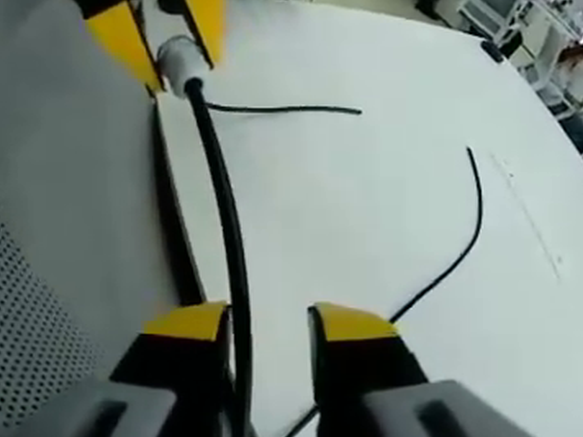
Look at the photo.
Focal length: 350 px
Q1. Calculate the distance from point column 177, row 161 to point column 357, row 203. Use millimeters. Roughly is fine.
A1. Around 216 mm.

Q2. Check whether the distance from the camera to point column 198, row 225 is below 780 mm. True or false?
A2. True

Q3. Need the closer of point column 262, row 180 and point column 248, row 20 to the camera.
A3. Point column 262, row 180 is closest.

